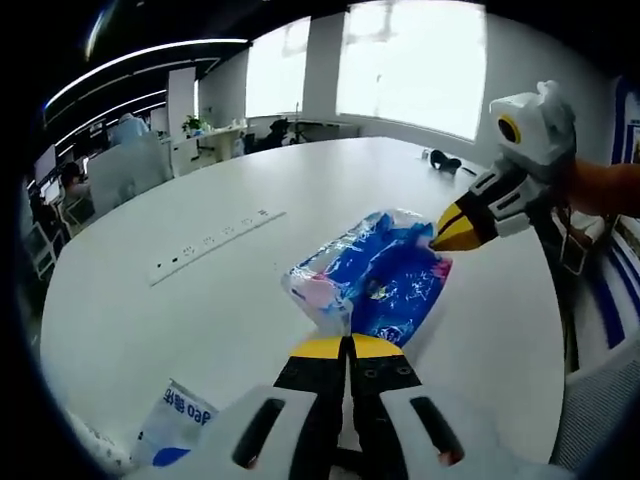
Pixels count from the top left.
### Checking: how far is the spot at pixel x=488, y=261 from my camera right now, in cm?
The depth is 32.4 centimeters.

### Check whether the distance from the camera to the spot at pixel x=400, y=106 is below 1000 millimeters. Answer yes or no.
no

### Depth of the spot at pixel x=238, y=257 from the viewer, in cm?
That's 29.2 centimeters.

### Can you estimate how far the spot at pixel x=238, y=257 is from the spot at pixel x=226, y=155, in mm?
approx 3700 millimeters

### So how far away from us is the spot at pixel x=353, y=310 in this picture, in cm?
The camera is 13.6 centimeters from the spot at pixel x=353, y=310.

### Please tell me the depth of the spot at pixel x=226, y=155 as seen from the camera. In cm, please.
Around 308.0 centimeters.

